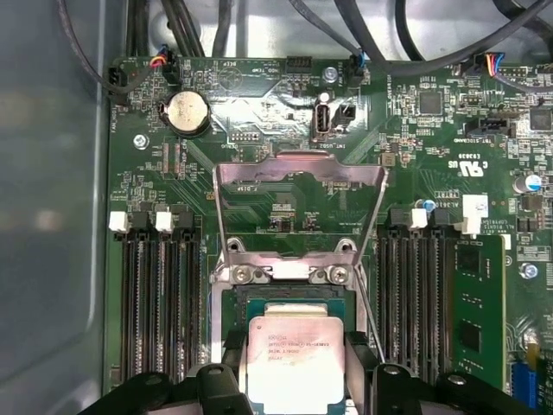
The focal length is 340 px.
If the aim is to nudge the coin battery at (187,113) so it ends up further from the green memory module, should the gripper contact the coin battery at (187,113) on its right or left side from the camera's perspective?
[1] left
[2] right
[2]

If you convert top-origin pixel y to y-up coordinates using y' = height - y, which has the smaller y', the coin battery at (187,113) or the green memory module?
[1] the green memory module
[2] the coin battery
[1]

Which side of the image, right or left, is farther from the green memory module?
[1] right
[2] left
[2]

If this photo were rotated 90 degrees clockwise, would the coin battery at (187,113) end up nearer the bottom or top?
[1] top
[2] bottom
[1]

